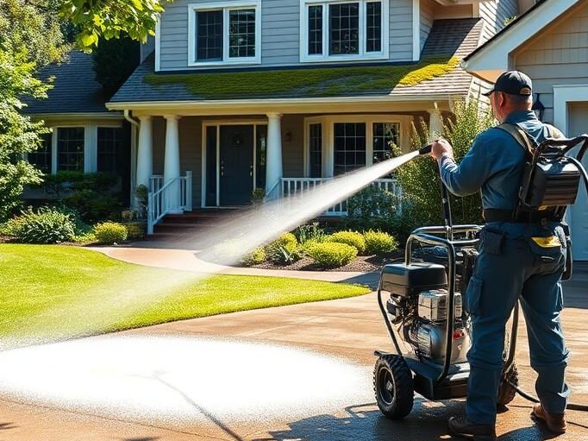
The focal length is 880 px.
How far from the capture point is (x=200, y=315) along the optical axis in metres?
9.80

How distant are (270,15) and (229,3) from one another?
3.80 feet

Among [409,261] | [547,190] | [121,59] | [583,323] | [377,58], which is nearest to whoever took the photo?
[547,190]

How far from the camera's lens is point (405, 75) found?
63.8 ft

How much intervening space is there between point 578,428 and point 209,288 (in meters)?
7.42

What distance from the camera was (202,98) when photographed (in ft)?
68.2

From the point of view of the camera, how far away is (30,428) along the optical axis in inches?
216

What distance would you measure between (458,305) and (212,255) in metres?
11.6

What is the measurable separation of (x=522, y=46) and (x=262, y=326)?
283 inches

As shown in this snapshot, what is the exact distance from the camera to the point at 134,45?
25718mm

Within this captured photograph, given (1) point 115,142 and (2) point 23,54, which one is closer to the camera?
(2) point 23,54

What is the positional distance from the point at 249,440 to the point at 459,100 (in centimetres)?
1265

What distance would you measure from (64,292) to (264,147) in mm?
11743

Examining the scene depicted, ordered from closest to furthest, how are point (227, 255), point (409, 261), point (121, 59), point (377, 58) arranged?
point (409, 261) → point (227, 255) → point (377, 58) → point (121, 59)

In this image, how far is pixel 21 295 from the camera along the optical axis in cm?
1141

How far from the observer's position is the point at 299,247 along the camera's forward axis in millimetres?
16002

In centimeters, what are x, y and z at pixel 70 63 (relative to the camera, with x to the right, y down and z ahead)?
(-751, -527, 2946)

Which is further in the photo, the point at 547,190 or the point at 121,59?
the point at 121,59

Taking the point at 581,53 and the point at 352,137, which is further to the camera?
the point at 352,137

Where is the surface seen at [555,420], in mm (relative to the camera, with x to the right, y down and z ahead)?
(1493, 1140, 5021)

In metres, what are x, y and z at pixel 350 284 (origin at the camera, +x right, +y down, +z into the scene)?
(0.81, 0.92, 12.66)

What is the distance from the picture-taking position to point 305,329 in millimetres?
8719

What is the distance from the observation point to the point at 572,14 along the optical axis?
43.9 feet
